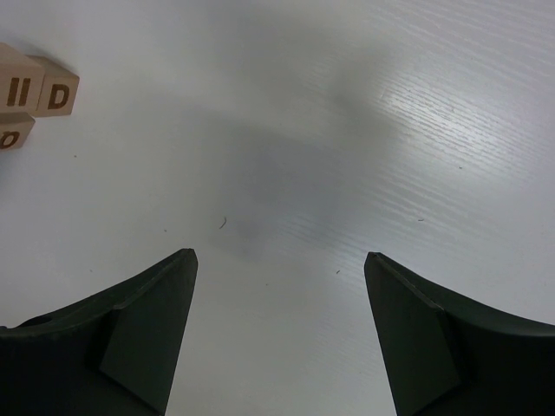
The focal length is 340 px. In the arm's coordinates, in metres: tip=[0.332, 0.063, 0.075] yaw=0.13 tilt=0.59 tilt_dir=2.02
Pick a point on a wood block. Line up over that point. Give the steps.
Wood block: pixel (22, 75)
Going straight down, the gripper lands at: (306, 204)
Gap right in the image ≈ -0.164 m
Gap up in the image ≈ 0.083 m
Image right, in the arm's axes = (cos(yaw), sin(yaw)) = (cos(0.13), sin(0.13)) = (0.992, 0.130)
Image up, in the arm's axes = (-sin(yaw), cos(yaw)) = (-0.130, 0.992)
Move = gap right * image right + gap up * image up = -0.164 * (0.992, 0.130) + 0.083 * (-0.130, 0.992) = (-0.173, 0.061) m
Target = tip + move = (0.332, 0.063) + (-0.173, 0.061) = (0.159, 0.124) m
Distance to move = sqrt((-0.173)^2 + 0.061^2) = 0.183 m
Lined up before moving (within 0.02 m)? 0.183 >= 0.02, so no
